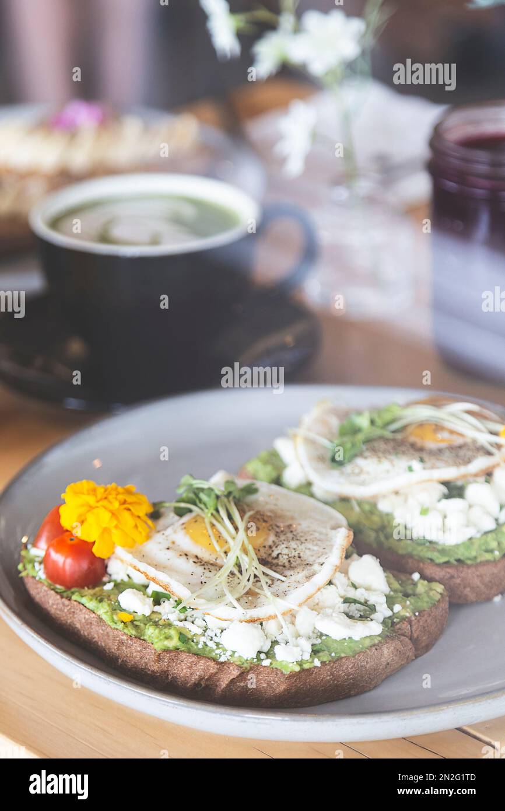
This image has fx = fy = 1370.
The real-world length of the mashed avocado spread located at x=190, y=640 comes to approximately 0.136m.
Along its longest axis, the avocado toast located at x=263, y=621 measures 0.141m.
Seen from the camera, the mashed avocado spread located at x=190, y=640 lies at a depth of 0.446m.
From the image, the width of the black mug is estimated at 0.100m.
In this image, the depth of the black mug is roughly 0.594m.
